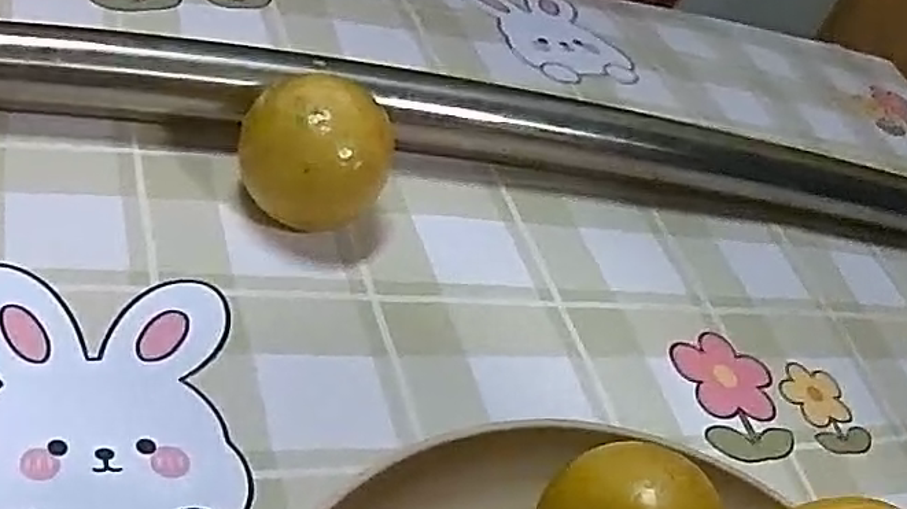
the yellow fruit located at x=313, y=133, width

About 4.6cm.

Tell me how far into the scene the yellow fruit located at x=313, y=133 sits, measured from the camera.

About 29.2cm.

